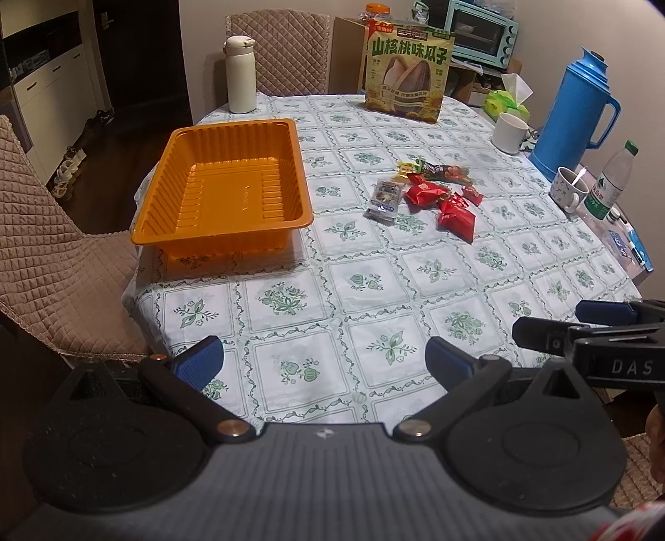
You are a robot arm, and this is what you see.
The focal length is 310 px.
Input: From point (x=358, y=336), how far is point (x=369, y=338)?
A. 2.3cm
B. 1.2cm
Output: B.
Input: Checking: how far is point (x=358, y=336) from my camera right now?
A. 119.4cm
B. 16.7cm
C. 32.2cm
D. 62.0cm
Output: C.
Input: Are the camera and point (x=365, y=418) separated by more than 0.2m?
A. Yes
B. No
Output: A.
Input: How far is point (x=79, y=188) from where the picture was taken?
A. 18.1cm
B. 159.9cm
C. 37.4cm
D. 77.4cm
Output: B.
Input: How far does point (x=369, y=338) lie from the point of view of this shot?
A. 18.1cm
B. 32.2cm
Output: B.
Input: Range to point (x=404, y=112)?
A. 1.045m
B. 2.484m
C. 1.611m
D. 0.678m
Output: D.
